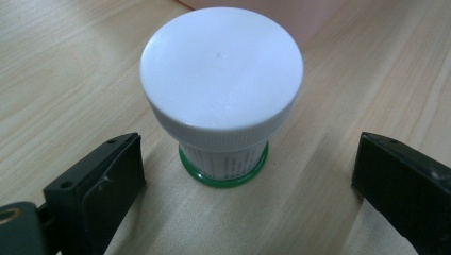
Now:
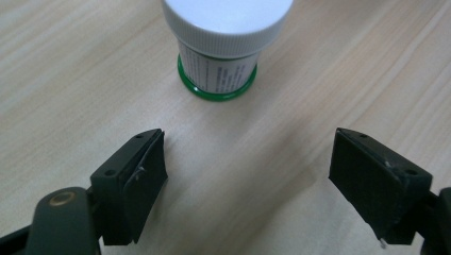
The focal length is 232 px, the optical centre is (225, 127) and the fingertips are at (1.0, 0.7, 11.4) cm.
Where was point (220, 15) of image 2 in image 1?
[219, 107]
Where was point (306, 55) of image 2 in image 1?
[321, 119]
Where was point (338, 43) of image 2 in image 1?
[352, 100]
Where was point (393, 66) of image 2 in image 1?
[421, 116]
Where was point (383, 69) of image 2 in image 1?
[412, 121]
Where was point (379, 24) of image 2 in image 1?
[390, 74]
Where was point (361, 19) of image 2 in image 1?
[369, 72]
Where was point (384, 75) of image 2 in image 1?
[416, 128]
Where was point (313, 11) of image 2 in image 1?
[316, 71]
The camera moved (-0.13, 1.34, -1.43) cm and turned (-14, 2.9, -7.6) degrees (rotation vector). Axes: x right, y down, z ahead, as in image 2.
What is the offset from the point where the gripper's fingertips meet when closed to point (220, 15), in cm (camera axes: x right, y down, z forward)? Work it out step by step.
Same point in image 1: (219, 107)
Lens distortion: small
Without the rotation = (219, 107) rotated by (14, -2.9, 7.6) degrees = (213, 46)
Parallax in y = 46 - 15 = 31 px
Pixels from centre = 46 - 127 = -81 px
Depth = (focal length * move down - pixels from centre * move ahead) / parallax = (232 * 1.34 - (-81) * (-1.43)) / 31 = (310.88 - 115.83) / 31 = 195.05 / 31 = 6.3 cm
Right of the camera = (x - centre x) * depth / focal length = (220 - 225) * 6.3 / 232 = -0.1 cm
Down from the camera = (y - centre y) * depth / focal length = (15 - 127) * 6.3 / 232 = -3.0 cm
From the fingertips = (right, down, depth) - fingertips = (-0.1, -3.0, 6.3) - (1.0, 0.7, 11.4) = (-1.1, -3.7, -5.1) cm
Would the fingertips close on that exact spot? no
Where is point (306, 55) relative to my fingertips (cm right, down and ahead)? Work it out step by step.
Same point in image 1: (321, 119)
Lens distortion: small
Without the rotation = (321, 119) rotated by (14, -2.9, 7.6) degrees = (314, 74)
Parallax in y = 74 - 55 = 19 px
Pixels from centre = 74 - 127 = -53 px
Depth = (focal length * move down - pixels from centre * move ahead) / parallax = (232 * 1.34 - (-53) * (-1.43)) / 19 = (310.88 - 75.79) / 19 = 235.09 / 19 = 12.4 cm
Right of the camera = (x - centre x) * depth / focal length = (306 - 225) * 12.4 / 232 = 4.3 cm
Down from the camera = (y - centre y) * depth / focal length = (55 - 127) * 12.4 / 232 = -3.8 cm
From the fingertips = (right, down, depth) - fingertips = (4.3, -3.8, 12.4) - (1.0, 0.7, 11.4) = (3.3, -4.5, 1.0) cm
Would the fingertips close on that exact spot? no
